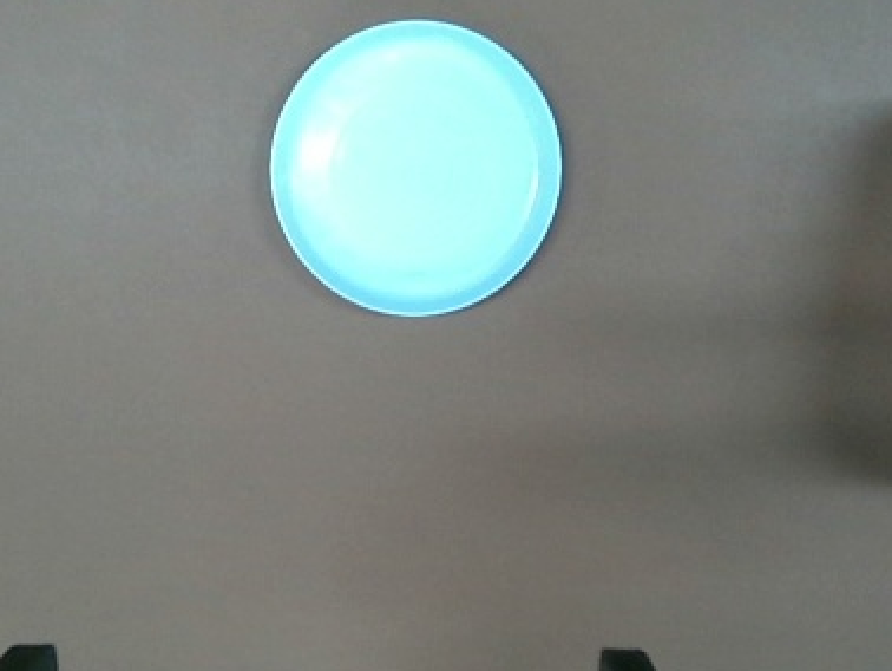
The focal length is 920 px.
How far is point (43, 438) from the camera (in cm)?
63.9
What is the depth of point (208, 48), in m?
0.59
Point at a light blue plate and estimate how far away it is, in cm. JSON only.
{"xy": [416, 145], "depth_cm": 59.2}
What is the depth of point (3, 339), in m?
0.63
